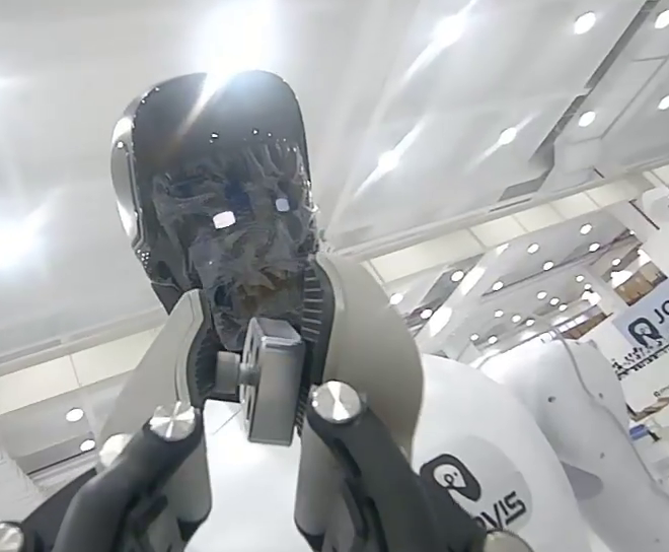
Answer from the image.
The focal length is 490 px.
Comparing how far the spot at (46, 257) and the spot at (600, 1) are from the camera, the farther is the spot at (600, 1).
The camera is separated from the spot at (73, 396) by 5.03m.
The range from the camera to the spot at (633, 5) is 5.60m.
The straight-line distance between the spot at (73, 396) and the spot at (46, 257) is 1.75m.
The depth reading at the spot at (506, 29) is 5.02m.
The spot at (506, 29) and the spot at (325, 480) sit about 5.72m from each other.
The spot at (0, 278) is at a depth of 4.14m.
